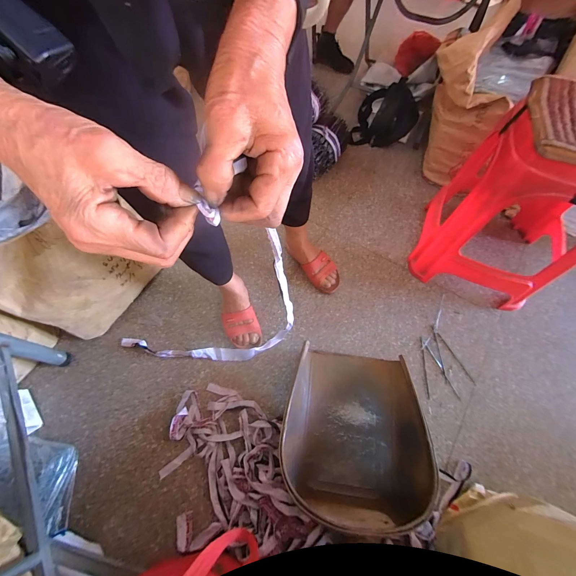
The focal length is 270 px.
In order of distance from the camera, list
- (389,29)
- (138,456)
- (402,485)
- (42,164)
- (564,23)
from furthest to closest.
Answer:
(389,29)
(564,23)
(138,456)
(402,485)
(42,164)

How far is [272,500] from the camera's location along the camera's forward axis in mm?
588

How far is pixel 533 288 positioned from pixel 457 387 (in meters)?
0.35

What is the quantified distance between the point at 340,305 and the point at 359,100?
40.48 inches

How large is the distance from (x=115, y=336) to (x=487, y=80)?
4.408 ft

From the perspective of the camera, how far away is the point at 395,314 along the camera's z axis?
842mm

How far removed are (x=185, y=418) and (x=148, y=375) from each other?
0.17 meters

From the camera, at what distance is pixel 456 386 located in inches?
29.82

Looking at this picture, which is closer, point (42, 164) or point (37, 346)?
point (42, 164)

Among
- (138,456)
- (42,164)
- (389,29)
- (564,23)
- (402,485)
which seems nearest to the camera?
(42,164)

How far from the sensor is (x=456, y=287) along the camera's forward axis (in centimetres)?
87.4

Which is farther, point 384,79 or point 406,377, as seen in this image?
point 384,79

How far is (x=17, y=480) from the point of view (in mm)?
494

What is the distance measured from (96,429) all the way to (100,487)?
0.14 m

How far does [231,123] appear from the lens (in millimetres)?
167

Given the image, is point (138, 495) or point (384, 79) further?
point (384, 79)

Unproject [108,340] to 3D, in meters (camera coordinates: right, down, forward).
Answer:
(-0.546, 0.159, 0.820)

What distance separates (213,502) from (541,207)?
126.8 centimetres

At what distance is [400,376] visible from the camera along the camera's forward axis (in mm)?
731

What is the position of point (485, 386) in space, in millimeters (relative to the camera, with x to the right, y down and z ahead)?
(556, 277, 759)

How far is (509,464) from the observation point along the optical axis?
68.7 centimetres

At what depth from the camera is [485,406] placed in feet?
2.43

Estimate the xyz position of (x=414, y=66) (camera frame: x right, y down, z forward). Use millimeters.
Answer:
(539, -942, 1148)
